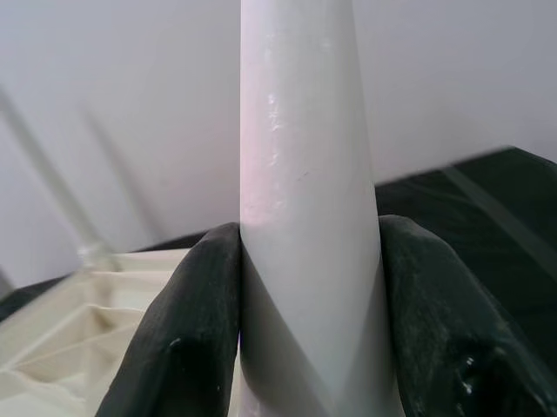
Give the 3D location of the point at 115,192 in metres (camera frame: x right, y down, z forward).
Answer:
(-0.310, -0.023, 0.669)

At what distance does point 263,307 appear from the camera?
75 mm

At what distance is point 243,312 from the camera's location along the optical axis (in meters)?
0.08

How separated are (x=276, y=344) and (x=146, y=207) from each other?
0.65 m

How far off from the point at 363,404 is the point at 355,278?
0.96 inches

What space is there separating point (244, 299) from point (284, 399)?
0.071 feet

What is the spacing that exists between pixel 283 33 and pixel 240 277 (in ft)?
0.19

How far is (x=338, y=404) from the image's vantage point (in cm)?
6.8

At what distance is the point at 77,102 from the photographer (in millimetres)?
608

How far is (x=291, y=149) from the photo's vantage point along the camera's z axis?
7.8 cm

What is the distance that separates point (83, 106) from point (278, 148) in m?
0.65

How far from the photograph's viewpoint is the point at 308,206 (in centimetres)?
7.5

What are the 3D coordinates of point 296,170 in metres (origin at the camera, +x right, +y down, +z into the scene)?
(0.004, -0.007, 0.077)

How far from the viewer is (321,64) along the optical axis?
0.266 feet

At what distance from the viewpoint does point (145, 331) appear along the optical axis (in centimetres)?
6.0

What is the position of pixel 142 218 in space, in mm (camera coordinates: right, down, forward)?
(-263, 27, 682)

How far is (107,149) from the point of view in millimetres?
639
